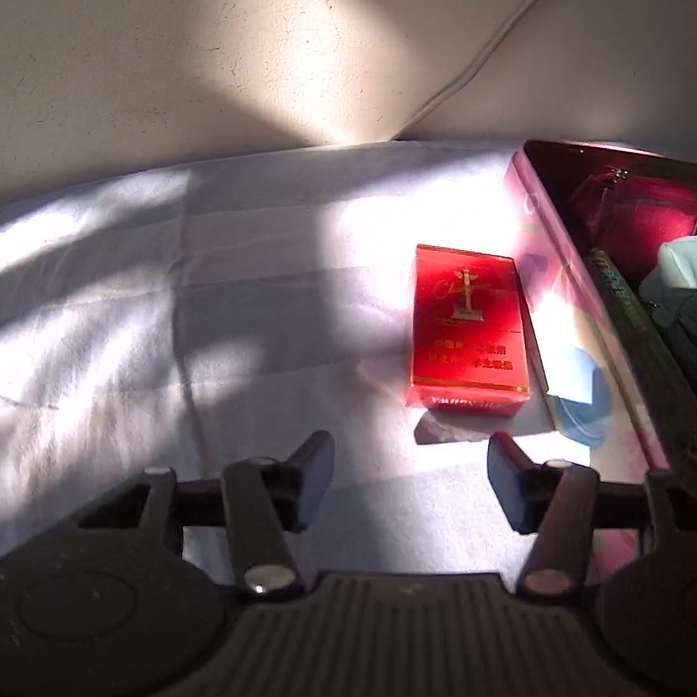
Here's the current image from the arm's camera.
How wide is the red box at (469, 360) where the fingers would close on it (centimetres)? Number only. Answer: 5.5
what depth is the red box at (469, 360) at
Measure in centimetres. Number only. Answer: 21.3
